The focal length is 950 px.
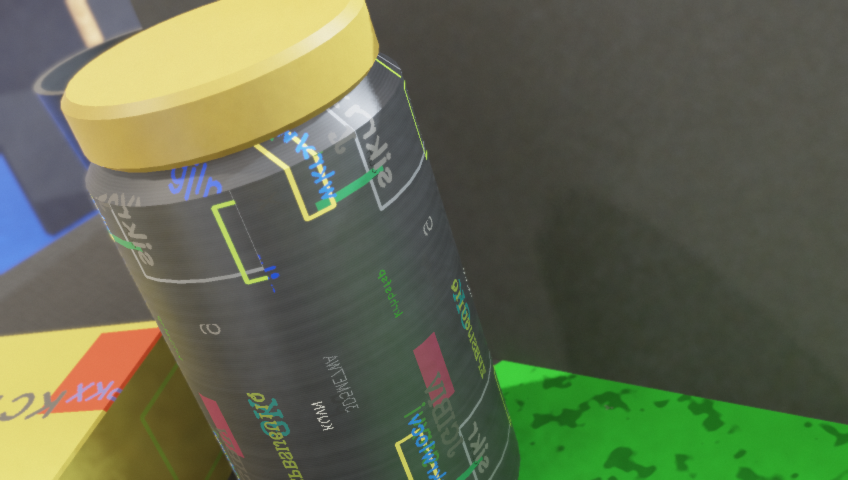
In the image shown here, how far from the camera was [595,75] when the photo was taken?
9.17 inches

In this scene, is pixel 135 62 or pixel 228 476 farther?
pixel 228 476

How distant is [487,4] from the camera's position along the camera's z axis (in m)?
0.24

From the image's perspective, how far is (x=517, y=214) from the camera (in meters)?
0.27

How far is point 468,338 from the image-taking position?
0.23 metres

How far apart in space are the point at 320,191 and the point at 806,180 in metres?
0.11

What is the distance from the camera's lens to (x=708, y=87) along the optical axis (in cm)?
21.8

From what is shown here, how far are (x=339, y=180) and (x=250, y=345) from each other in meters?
0.04

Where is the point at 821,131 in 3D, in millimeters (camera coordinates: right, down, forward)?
(87, -24, 209)

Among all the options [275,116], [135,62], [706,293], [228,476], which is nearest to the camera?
[275,116]

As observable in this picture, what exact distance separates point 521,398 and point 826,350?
0.09m

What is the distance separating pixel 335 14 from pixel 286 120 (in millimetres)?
26

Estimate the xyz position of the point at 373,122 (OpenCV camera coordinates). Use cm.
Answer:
(-1.0, -2.4, 19.6)

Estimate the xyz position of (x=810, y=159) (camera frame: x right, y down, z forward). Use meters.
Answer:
(0.087, -0.018, 0.214)

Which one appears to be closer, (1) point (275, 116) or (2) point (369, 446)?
(1) point (275, 116)

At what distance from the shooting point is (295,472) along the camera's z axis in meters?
0.22

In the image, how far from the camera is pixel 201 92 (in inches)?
7.04

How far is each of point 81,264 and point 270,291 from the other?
12.38 inches

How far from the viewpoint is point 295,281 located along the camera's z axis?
0.20 m

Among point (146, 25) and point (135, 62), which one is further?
point (146, 25)

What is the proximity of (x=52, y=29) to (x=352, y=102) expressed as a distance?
224.7 cm

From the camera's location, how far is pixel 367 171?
0.645 feet

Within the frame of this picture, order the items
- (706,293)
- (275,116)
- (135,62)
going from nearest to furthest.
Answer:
(275,116) → (135,62) → (706,293)
